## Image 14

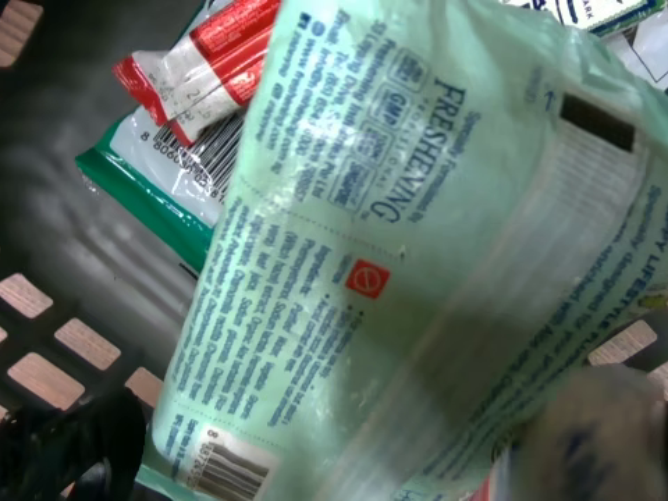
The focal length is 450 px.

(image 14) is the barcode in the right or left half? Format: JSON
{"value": "left"}
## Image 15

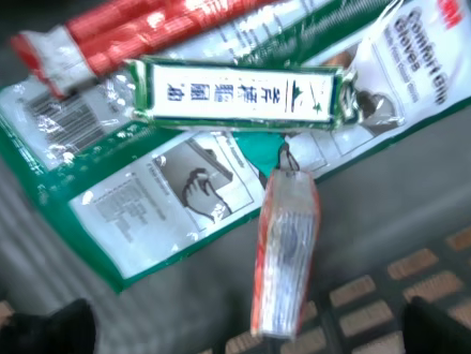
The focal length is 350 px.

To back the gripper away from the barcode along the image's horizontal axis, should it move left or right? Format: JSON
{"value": "right"}
